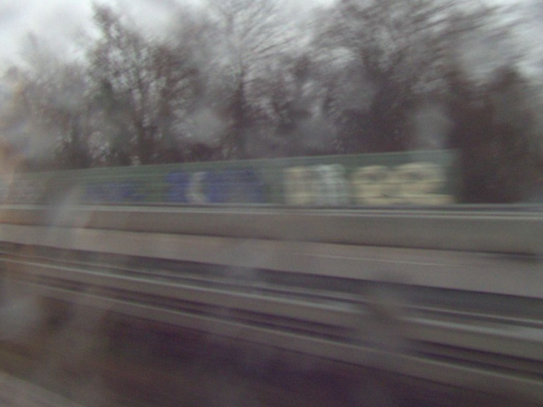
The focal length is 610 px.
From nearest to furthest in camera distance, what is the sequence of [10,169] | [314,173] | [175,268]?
[175,268], [314,173], [10,169]

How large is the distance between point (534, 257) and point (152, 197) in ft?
95.5

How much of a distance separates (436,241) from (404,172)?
1862 cm

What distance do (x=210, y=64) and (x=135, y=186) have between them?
844 cm

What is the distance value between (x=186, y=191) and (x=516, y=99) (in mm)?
17987

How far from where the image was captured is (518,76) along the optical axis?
90.3 feet

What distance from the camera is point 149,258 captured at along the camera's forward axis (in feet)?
38.3

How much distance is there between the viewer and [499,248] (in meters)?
3.01

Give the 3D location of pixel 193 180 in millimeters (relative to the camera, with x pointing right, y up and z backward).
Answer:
(-3705, 1090, -28872)

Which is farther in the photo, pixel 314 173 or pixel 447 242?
pixel 314 173

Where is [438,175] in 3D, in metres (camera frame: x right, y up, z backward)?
(5.71, 0.94, -20.66)

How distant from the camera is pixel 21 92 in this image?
4203cm

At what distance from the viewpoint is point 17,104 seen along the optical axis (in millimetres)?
43635

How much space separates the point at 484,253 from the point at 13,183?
4367 centimetres

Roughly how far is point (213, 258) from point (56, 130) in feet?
131

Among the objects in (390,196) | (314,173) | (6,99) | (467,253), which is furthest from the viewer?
(6,99)

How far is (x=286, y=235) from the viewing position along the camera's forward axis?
3943 mm

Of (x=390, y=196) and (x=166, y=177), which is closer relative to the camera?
(x=390, y=196)

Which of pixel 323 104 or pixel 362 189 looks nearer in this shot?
pixel 362 189

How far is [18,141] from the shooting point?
4372cm

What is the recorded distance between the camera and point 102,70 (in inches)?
1775

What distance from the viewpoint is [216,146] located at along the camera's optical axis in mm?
29610

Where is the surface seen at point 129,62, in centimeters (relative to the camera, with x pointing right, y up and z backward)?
(-1083, 1047, -4611)
